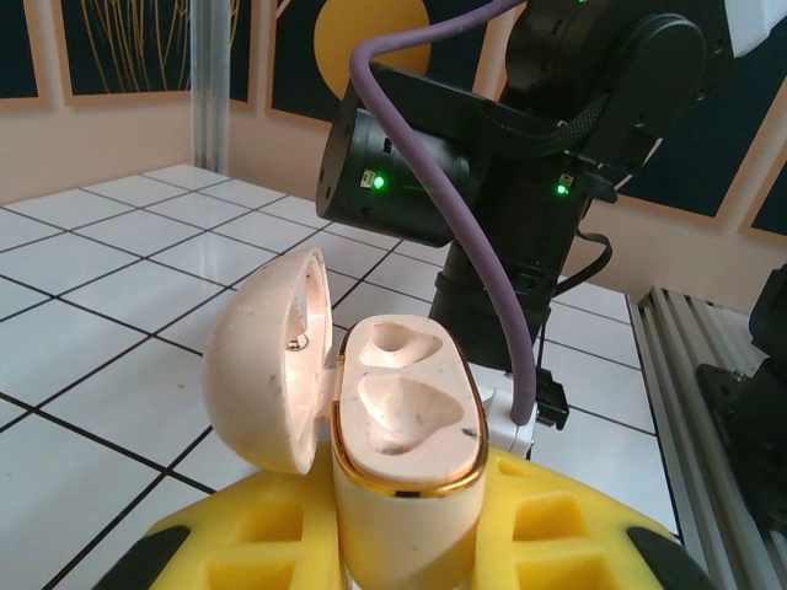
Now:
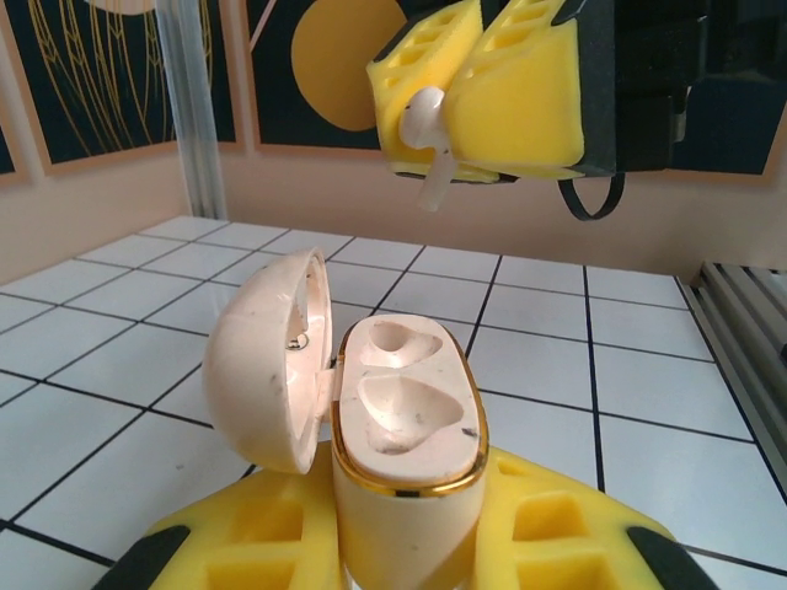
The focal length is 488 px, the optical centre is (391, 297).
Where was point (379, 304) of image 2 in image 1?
[364, 277]
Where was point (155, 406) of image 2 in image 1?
[159, 333]
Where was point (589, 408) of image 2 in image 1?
hidden
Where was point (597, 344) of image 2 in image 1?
[548, 341]
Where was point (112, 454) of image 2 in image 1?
[122, 367]
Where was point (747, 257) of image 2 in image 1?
[689, 287]
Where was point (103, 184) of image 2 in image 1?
[116, 122]
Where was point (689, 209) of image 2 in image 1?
[649, 237]
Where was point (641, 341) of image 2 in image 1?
[585, 343]
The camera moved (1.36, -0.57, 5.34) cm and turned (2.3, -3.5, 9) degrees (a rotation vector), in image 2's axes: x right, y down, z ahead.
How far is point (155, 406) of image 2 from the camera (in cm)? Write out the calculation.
Same point in image 1: (159, 333)
Lens distortion: small
Corrected for the turn = (159, 333) rotated by (-2.3, 3.5, -9) degrees = (203, 384)
Disparity in x = 203 - 155 = 48 px
Pixels from centre = 203 - 391 = -188 px
Depth = (focal length * move right - pixels from centre * move ahead) / disparity = (488 * 1.36 - (-188) * 5.34) / 48 = (663.68 - (-1003.92)) / 48 = 1667.6 / 48 = 34.7 cm
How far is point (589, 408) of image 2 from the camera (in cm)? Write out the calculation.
Same point in image 1: hidden, so can't triangulate
Depth by eye ≈ 34.5 cm
